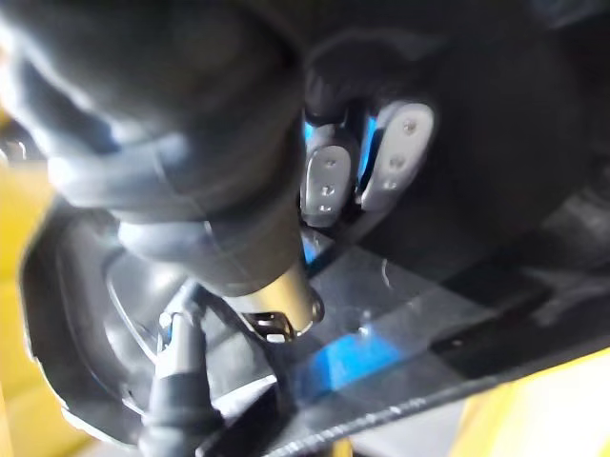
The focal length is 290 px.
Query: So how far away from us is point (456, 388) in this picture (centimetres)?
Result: About 9.8 centimetres.
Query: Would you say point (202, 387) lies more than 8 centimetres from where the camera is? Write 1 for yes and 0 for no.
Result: 1
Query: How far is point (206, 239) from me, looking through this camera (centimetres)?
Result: About 7.5 centimetres.
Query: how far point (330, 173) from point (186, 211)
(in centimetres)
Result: About 5.3 centimetres.
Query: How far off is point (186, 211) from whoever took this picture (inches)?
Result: About 2.7 inches.
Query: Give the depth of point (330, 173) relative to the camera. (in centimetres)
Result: About 10.2 centimetres.
